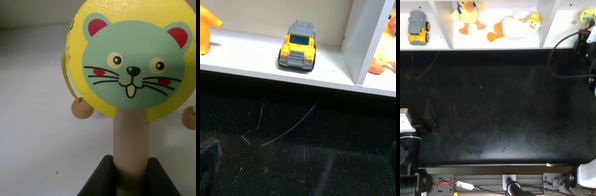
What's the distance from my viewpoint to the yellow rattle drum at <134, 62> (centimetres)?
7.2
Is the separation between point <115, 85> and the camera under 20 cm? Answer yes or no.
Yes
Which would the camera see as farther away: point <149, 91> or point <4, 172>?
point <4, 172>
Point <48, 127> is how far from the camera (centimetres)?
15.3
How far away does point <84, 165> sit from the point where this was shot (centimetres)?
13.0
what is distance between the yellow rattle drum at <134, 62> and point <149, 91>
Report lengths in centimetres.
1.2
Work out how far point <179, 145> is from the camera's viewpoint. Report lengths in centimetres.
12.2
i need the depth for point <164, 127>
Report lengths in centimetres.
13.2
